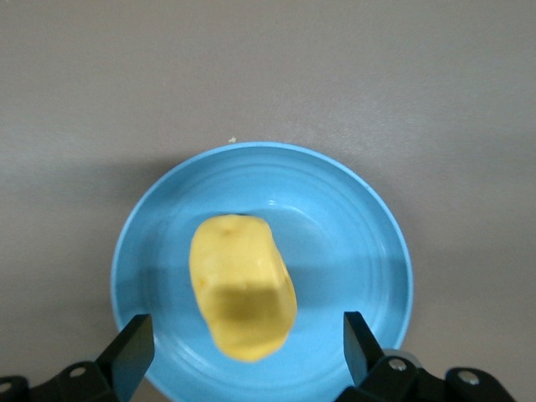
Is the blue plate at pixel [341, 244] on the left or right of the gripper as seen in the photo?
Right.

